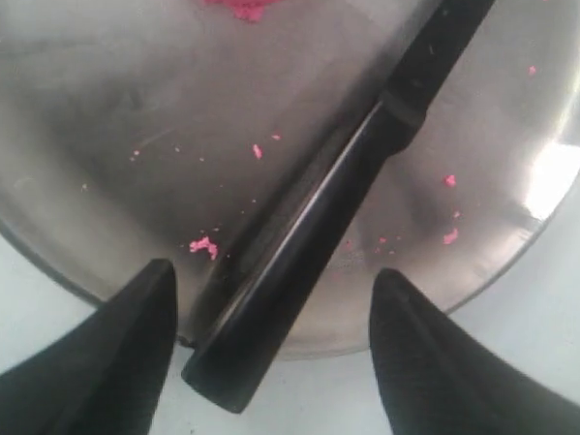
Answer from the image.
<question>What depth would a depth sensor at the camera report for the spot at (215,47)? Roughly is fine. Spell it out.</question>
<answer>sixteen centimetres</answer>
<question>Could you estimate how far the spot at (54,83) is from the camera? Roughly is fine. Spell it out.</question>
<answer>fifteen centimetres</answer>
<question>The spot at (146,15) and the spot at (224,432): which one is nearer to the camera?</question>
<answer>the spot at (146,15)</answer>
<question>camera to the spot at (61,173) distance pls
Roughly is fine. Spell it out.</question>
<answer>fifteen centimetres</answer>
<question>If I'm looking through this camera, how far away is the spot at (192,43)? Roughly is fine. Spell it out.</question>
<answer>sixteen centimetres</answer>
